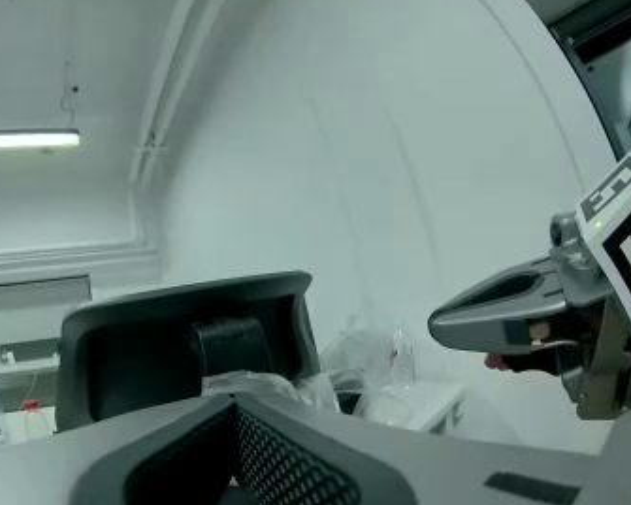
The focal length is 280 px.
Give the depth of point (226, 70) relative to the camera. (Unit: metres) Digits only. 1.78
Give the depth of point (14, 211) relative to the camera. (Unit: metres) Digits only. 1.97
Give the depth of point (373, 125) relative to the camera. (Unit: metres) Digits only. 1.05
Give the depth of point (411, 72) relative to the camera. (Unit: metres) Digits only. 0.90
